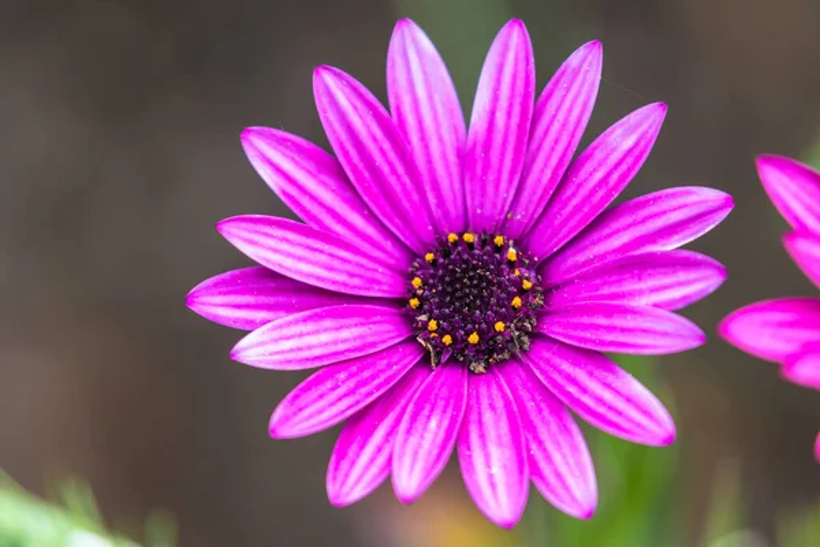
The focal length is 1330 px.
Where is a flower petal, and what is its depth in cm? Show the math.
Pixel: (500, 126)
Edge pixels: (481, 230), (517, 19)
Apparent size = √((517 - 481)² + (230 - 19)²) = 214 px
Real size ≈ 2.3 cm
Distance = focal length · real size / apparent size = 1330 · 2.3 / 214 = 14.3 cm
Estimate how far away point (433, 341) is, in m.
0.15
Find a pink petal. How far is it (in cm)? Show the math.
Pixel: (428, 121)
Edge pixels: (403, 19), (455, 230)
Apparent size = √((455 - 403)² + (230 - 19)²) = 217 px
Real size ≈ 2.3 cm
Distance = focal length · real size / apparent size = 1330 · 2.3 / 217 = 14.1 cm
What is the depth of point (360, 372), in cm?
13.8
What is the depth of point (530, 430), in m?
0.13
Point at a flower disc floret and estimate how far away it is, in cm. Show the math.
Pixel: (474, 300)
Edge pixels: (472, 233), (476, 372)
Apparent size = √((476 - 472)² + (372 - 233)²) = 139 px
Real size ≈ 1.6 cm
Distance = focal length · real size / apparent size = 1330 · 1.6 / 139 = 15.3 cm
